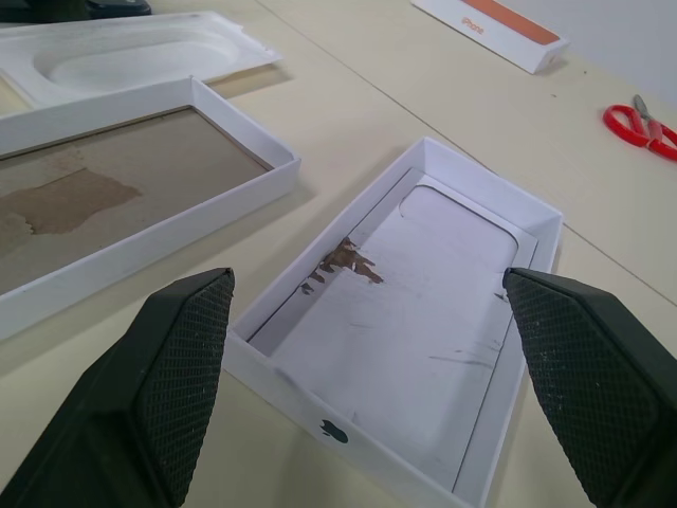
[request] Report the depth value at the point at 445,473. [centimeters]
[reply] 15.7 cm or so.
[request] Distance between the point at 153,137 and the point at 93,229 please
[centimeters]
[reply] About 7.9 cm.
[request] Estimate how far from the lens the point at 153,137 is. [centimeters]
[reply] That's 24.6 cm.
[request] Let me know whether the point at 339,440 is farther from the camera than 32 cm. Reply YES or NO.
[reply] NO
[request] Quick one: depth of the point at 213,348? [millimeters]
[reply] The point at 213,348 sits about 87 mm away.
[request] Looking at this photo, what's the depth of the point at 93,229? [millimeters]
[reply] I'd say 193 mm.
